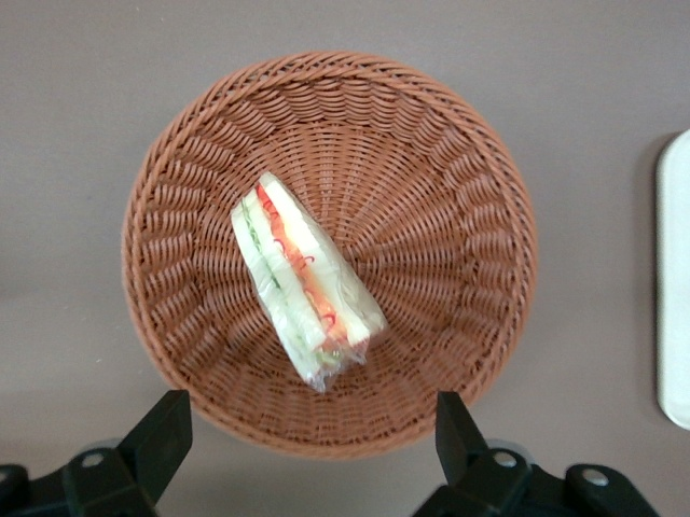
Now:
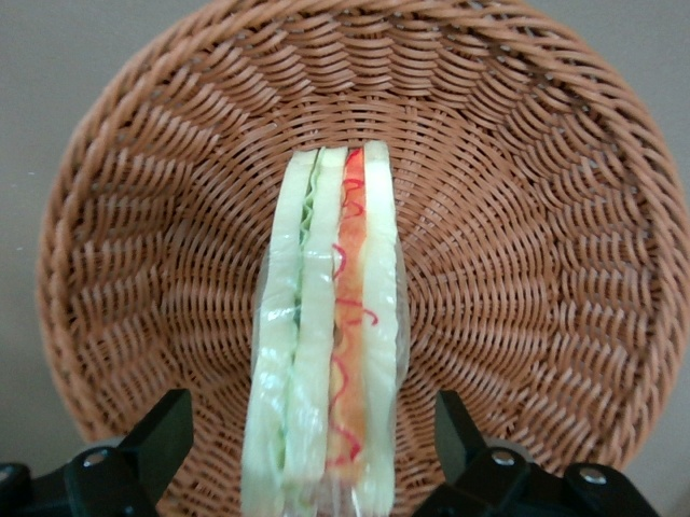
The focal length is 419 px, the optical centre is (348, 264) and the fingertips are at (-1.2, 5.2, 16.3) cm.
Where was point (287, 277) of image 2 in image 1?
[261, 271]
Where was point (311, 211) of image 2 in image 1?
[255, 233]
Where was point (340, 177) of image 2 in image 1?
[259, 205]
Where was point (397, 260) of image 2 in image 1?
[308, 224]
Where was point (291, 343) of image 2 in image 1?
[280, 297]
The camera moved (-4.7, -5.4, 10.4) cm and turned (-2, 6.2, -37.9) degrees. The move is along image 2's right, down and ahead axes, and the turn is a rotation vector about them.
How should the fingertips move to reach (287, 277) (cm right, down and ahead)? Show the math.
Match in image 1: (261, 271)
Lens distortion: small
Corrected for the turn = (261, 271) rotated by (2, -6.2, 37.9) degrees = (235, 186)
Shift in y = 186 - 277 = -91 px
Pixels from centre = 186 - 264 = -78 px
Depth = (focal length × move down - pixels from centre × move ahead) / shift = (419 × (-5.4) - (-78) × 10.4) / (-91) = (-2262.6 - (-811.2)) / (-91) = -1451.4 / (-91) = 15.9 cm
Right of the camera = (x - centre x) × depth / focal length = (287 - 348) × 15.9 / 419 = -2.3 cm
Down from the camera = (y - centre y) × depth / focal length = (277 - 264) × 15.9 / 419 = 0.5 cm
From the fingertips = (right, down, depth) - fingertips = (-2.3, 0.5, 15.9) - (-1.2, 5.2, 16.3) = (-1.1, -4.7, -0.4) cm
Between the fingers? no
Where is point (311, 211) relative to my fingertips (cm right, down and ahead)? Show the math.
Match in image 1: (255, 233)
Lens distortion: small
Corrected for the turn = (255, 233) rotated by (2, -6.2, 37.9) degrees = (254, 151)
Shift in y = 151 - 211 = -60 px
Pixels from centre = 151 - 264 = -113 px
Depth = (focal length × move down - pixels from centre × move ahead) / shift = (419 × (-5.4) - (-113) × 10.4) / (-60) = (-2262.6 - (-1175.2)) / (-60) = -1087.4 / (-60) = 18.1 cm
Right of the camera = (x - centre x) × depth / focal length = (311 - 348) × 18.1 / 419 = -1.6 cm
Down from the camera = (y - centre y) × depth / focal length = (211 - 264) × 18.1 / 419 = -2.3 cm
From the fingertips = (right, down, depth) - fingertips = (-1.6, -2.3, 18.1) - (-1.2, 5.2, 16.3) = (-0.4, -7.5, 1.8) cm
Between the fingers? no
